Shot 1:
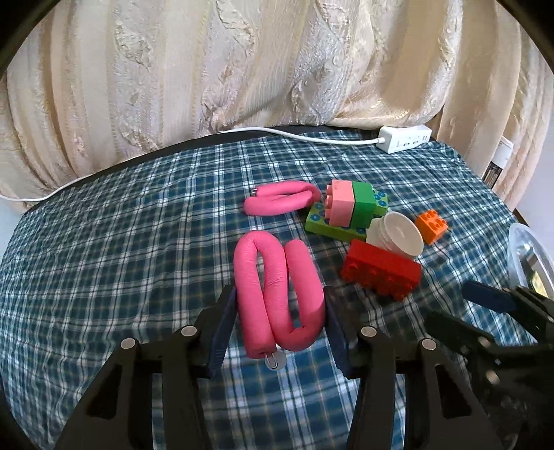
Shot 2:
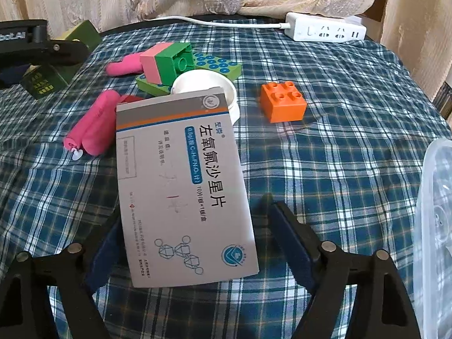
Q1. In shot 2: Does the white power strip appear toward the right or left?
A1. right

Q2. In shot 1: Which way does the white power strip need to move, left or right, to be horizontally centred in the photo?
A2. left

